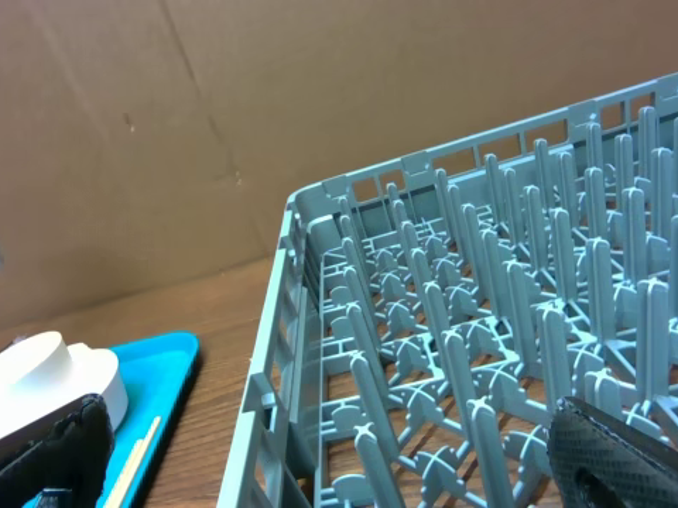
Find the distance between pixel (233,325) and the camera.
Roughly 51.0 centimeters

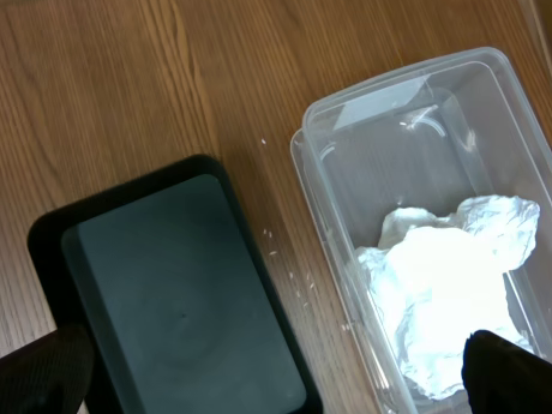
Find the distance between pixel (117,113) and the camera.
Roughly 40.7 centimeters

